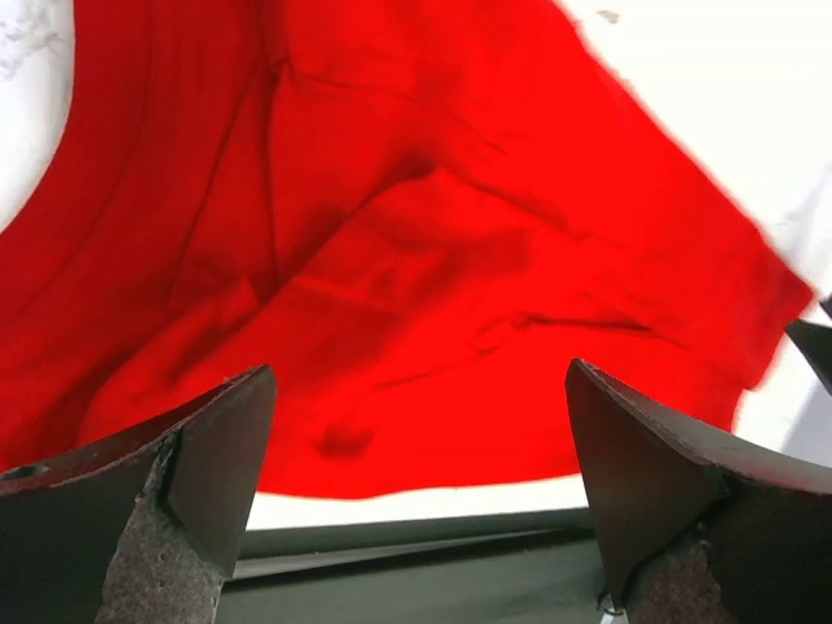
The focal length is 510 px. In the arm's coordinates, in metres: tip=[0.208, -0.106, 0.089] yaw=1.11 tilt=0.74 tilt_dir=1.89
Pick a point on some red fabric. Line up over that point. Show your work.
Red fabric: pixel (403, 202)
Spot straight below the gripper: (311, 297)
Offset right in the picture ≈ 0.045 m
Offset up in the picture ≈ 0.035 m
Picture right, in the arm's axes = (cos(yaw), sin(yaw)) = (cos(1.11), sin(1.11)) = (0.445, 0.896)
Picture up, in the arm's axes = (-sin(yaw), cos(yaw)) = (-0.896, 0.445)
Move = offset right × picture right + offset up × picture up = 0.045 × (0.445, 0.896) + 0.035 × (-0.896, 0.445) = (-0.011, 0.056) m
Target = tip + move = (0.208, -0.106) + (-0.011, 0.056) = (0.197, -0.050) m
Length of the move = √((-0.011)² + 0.056²) = 0.057 m
Already lined up (within 0.02 m)? 0.057 ≥ 0.02, so no
